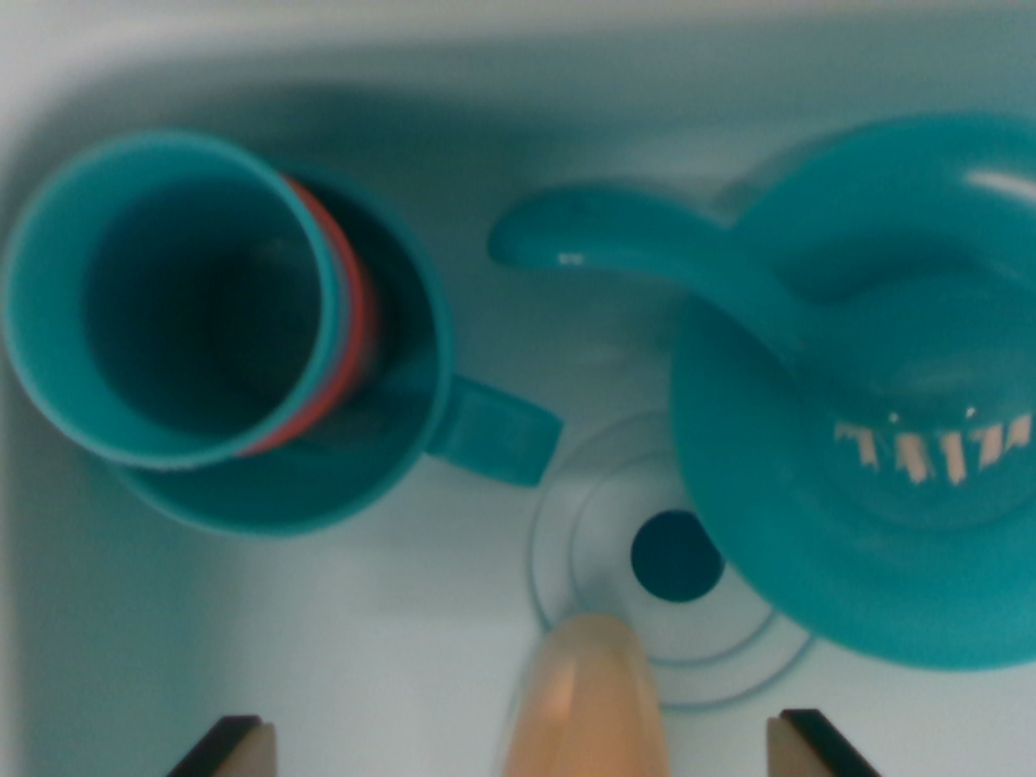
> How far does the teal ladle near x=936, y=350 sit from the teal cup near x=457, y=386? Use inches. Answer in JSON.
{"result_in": 3.0}
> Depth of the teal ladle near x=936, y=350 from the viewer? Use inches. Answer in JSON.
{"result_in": 6.3}
